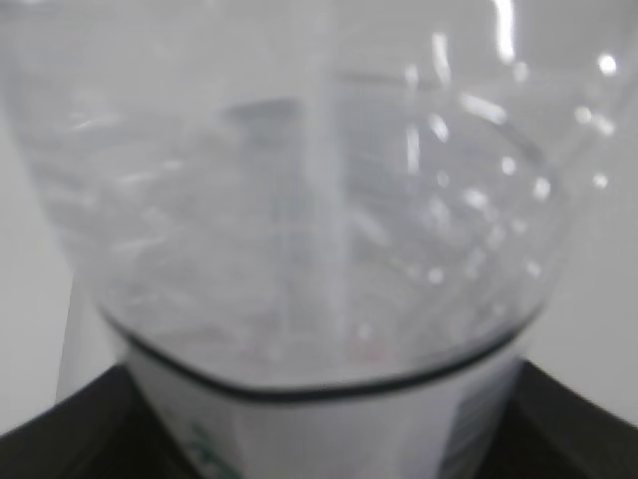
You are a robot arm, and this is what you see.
Which is further into the scene, pixel (559, 347) or pixel (79, 323)?

Pixel (79, 323)

what is distance of pixel (581, 364) to the camera

Approximately 0.319 meters

Estimate the camera's range to pixel (62, 314).

Approximately 0.403 meters

How far does the camera sit from pixel (42, 392)?

Approximately 0.366 meters

Is it the case that pixel (581, 365) lies farther from the camera than pixel (75, 270)?

Nope

Pixel (62, 314) is how far from pixel (79, 323)?

Approximately 0.030 meters

